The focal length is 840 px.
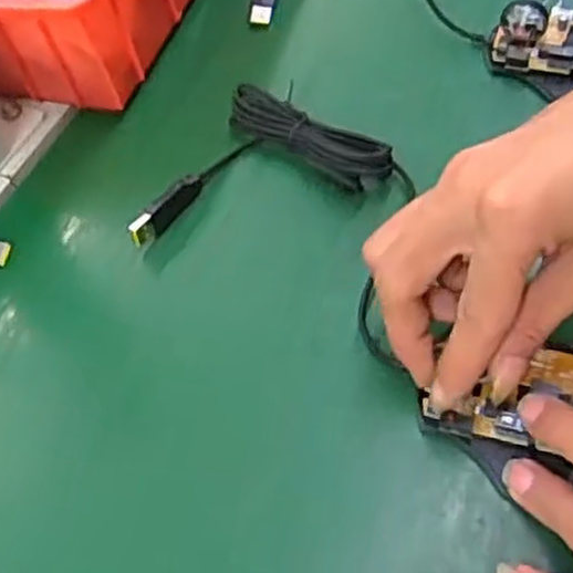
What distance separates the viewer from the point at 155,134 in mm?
475

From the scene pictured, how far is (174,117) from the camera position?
0.477 metres

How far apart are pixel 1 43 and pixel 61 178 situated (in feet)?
0.262

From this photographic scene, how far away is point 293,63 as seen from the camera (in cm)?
48.0

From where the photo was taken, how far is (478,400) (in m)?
0.347

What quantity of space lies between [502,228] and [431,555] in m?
0.129

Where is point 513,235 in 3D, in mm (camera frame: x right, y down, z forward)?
(80, -18, 289)

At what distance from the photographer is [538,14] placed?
43.9 centimetres

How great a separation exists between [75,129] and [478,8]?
246mm

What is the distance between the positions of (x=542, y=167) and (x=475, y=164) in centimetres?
2.5

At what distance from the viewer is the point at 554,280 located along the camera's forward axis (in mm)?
312

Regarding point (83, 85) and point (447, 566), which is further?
point (83, 85)

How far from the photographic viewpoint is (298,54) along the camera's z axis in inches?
19.18

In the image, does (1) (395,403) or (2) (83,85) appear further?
(2) (83,85)

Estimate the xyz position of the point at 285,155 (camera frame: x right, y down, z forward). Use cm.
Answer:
(0.0, -7.0, 44.4)

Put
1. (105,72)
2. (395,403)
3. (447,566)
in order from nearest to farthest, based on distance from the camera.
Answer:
(447,566) → (395,403) → (105,72)

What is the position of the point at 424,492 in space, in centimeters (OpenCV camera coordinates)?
(5.5, 8.1, 34.0)

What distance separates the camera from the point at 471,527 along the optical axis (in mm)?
330

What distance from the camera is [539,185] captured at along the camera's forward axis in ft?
0.942

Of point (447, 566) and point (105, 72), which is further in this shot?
point (105, 72)

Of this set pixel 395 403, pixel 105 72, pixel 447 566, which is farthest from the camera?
pixel 105 72

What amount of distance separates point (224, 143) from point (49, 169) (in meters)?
0.099
